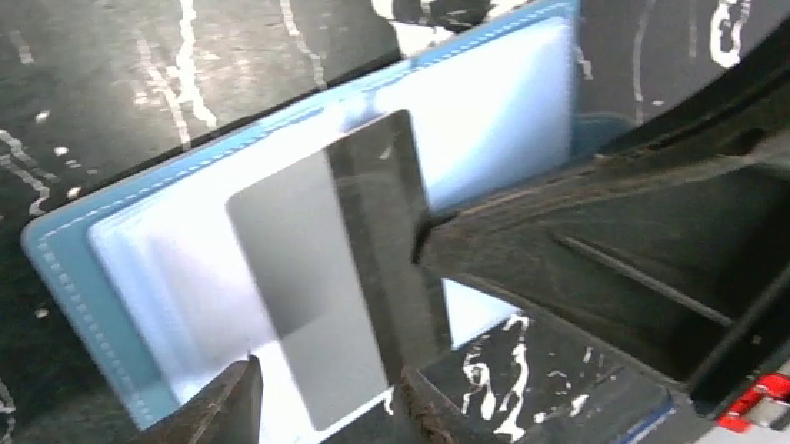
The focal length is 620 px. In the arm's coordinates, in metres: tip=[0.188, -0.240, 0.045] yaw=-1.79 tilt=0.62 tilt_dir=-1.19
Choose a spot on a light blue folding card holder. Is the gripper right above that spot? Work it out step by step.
Light blue folding card holder: at (139, 237)
Spot straight below the gripper: (281, 326)
Gap right in the image ≈ -0.032 m
Gap up in the image ≈ 0.032 m
Image right, in the arm's axes = (cos(yaw), sin(yaw)) = (cos(-1.79), sin(-1.79)) = (-0.217, -0.976)
Image up, in the arm's axes = (-sin(yaw), cos(yaw)) = (0.976, -0.217)
Move = gap right × image right + gap up × image up = -0.032 × (-0.217, -0.976) + 0.032 × (0.976, -0.217) = (0.038, 0.024) m
New position = tip + move = (0.188, -0.240) + (0.038, 0.024) = (0.226, -0.216) m
Distance to move = √(0.038² + 0.024²) = 0.045 m
Lined up (within 0.02 m)? 0.045 ≥ 0.02, so no
